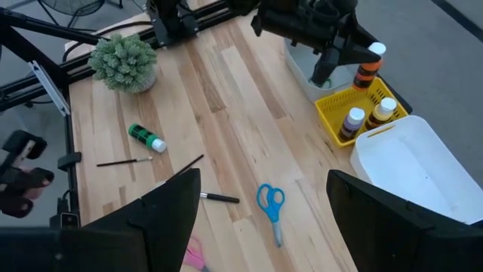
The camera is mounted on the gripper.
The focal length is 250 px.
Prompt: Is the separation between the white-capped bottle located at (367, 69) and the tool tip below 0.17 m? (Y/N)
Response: N

